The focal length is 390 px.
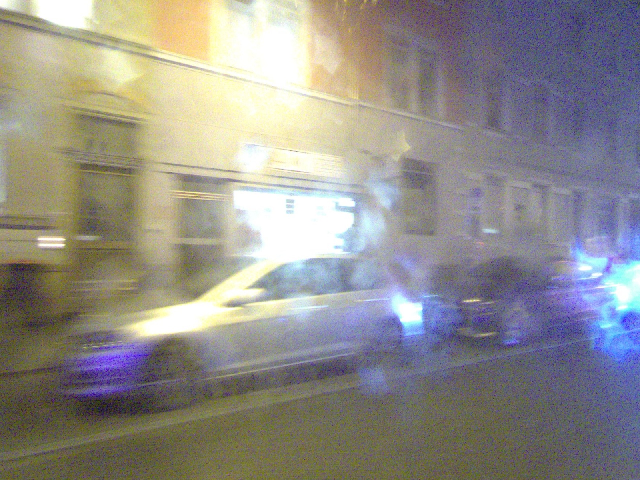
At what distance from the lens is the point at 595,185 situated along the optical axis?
1640 cm

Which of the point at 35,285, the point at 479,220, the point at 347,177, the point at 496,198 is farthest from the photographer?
the point at 496,198

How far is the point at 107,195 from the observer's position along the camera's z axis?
783cm

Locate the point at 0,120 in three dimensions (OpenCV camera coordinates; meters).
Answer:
(-5.43, -1.96, 6.88)

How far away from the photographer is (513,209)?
1373 centimetres

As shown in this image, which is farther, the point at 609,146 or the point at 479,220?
the point at 609,146

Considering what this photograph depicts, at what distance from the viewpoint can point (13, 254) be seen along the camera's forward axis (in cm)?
692

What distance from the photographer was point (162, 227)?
8107 millimetres

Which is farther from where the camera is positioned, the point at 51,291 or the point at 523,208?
the point at 523,208

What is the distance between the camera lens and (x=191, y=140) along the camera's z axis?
329 inches

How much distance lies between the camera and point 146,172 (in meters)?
7.96

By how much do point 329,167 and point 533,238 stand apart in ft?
29.2

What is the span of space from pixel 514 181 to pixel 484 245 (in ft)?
8.77

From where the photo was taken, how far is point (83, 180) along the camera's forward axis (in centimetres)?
767

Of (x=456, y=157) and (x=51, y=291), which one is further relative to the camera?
(x=456, y=157)

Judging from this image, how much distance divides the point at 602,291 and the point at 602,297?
0.13m

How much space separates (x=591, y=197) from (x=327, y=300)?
16412 mm

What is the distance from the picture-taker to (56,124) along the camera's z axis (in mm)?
7223

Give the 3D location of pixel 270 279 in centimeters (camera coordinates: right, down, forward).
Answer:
(-71, 54, 567)

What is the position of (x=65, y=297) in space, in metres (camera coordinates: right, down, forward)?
(-4.59, 1.00, 7.25)

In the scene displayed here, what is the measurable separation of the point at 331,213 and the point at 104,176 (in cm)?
547

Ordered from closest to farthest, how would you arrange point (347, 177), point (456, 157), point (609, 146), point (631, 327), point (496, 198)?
point (631, 327)
point (347, 177)
point (456, 157)
point (496, 198)
point (609, 146)

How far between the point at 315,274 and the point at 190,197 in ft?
16.3
